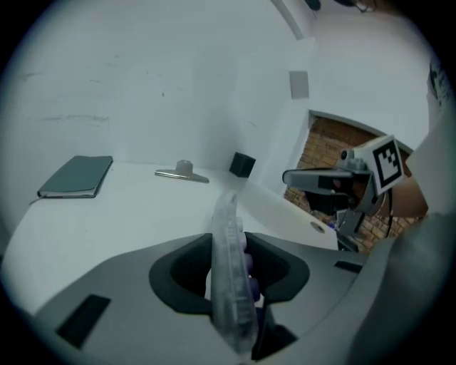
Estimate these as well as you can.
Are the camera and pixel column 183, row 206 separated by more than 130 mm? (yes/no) yes
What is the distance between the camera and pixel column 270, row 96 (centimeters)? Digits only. 58.8
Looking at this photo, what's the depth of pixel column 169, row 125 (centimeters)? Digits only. 35.5
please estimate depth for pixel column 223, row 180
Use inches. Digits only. 18.8
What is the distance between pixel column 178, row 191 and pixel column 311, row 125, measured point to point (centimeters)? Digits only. 121.1
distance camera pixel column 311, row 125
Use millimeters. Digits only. 812
